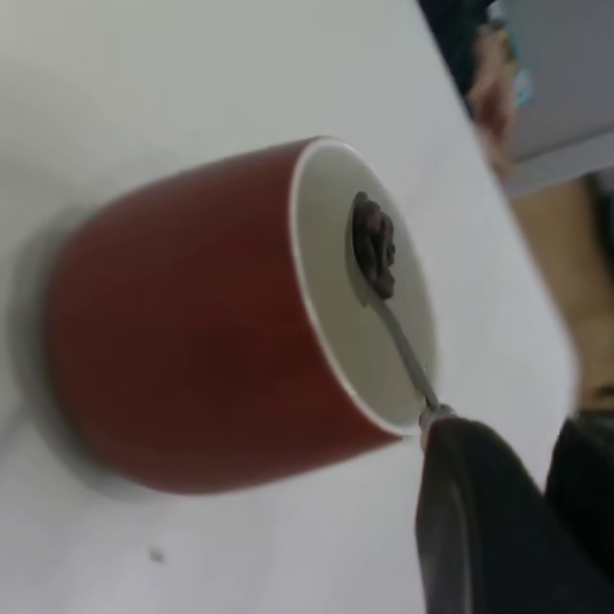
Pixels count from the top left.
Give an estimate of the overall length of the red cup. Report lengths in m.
Around 0.122m long.
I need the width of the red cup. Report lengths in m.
0.086m, roughly.
